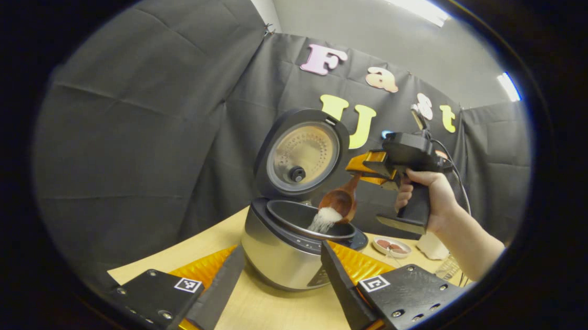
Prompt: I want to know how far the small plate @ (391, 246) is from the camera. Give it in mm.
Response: Roughly 607 mm from the viewpoint.

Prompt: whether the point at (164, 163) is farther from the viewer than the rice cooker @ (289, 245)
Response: yes

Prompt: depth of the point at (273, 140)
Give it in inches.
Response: I'd estimate 13.7 in.

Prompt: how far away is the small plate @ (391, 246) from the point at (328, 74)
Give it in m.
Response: Just about 1.182 m.

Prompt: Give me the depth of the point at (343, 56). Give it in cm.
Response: The point at (343, 56) sits about 95.7 cm away.

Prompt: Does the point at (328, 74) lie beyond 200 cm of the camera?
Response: no

